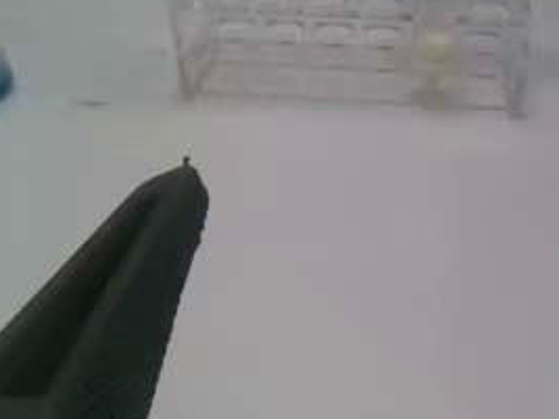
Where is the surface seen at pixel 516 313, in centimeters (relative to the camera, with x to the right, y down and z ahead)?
(11.5, 5.1, 31.4)

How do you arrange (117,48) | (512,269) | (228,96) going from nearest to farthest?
(512,269) < (228,96) < (117,48)

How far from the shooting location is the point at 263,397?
0.29 m

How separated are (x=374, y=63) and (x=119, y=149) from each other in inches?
6.92

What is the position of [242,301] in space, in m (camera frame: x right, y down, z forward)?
(-0.016, 0.045, 0.338)

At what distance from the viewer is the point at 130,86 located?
51.3cm

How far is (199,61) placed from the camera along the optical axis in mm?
491

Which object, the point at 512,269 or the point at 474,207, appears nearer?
the point at 512,269

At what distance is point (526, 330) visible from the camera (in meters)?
0.30

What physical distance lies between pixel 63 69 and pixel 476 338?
1.238 ft

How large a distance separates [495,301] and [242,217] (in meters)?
0.15

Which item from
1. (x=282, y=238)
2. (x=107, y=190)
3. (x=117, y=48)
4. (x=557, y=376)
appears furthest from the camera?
(x=117, y=48)

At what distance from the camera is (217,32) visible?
48.8cm

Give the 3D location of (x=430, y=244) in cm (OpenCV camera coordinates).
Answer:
(8.2, 1.9, 35.8)

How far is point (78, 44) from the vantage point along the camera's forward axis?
1.882ft

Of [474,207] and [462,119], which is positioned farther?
[462,119]

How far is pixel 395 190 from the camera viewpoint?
0.40 metres

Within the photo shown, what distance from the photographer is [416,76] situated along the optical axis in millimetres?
466

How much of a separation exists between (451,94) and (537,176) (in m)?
0.10

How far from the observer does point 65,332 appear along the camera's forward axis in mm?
92

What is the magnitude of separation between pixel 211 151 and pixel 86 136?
0.277 feet

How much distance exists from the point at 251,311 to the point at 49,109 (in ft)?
0.80
